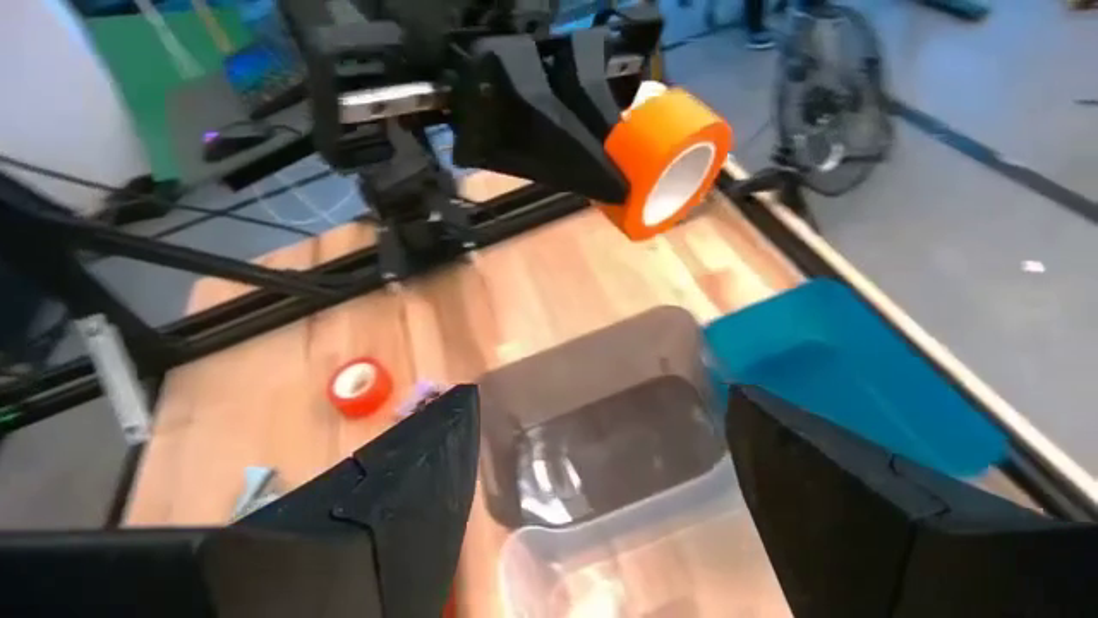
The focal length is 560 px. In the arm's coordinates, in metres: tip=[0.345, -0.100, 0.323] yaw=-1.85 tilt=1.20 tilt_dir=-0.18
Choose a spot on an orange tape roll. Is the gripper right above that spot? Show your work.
Orange tape roll: at (669, 139)
Where the gripper would land: below the image
Gap right in the image ≈ 0.028 m
Gap up in the image ≈ 0.126 m
Image right, in the arm's axes = (cos(yaw), sin(yaw)) = (cos(-1.85), sin(-1.85)) = (-0.276, -0.961)
Image up, in the arm's axes = (-sin(yaw), cos(yaw)) = (0.961, -0.276)
Move = gap right × image right + gap up × image up = 0.028 × (-0.276, -0.961) + 0.126 × (0.961, -0.276) = (0.113, -0.062) m
Target = tip + move = (0.345, -0.100) + (0.113, -0.062) = (0.458, -0.162) m
Distance to move = √(0.113² + (-0.062)²) = 0.129 m
Lined up (within 0.02 m)? 0.129 ≥ 0.02, so no
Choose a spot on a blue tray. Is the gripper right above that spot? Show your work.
Blue tray: at (807, 345)
Where the gripper would land: below the image
Gap right in the image ≈ 0.137 m
Gap up in the image ≈ 0.273 m
Image right, in the arm's axes = (cos(yaw), sin(yaw)) = (cos(-1.85), sin(-1.85)) = (-0.276, -0.961)
Image up, in the arm's axes = (-sin(yaw), cos(yaw)) = (0.961, -0.276)
Move = gap right × image right + gap up × image up = 0.137 × (-0.276, -0.961) + 0.273 × (0.961, -0.276) = (0.225, -0.207) m
Target = tip + move = (0.345, -0.100) + (0.225, -0.207) = (0.570, -0.307) m
Distance to move = √(0.225² + (-0.207)²) = 0.306 m
Lined up (within 0.02 m)? 0.306 ≥ 0.02, so no
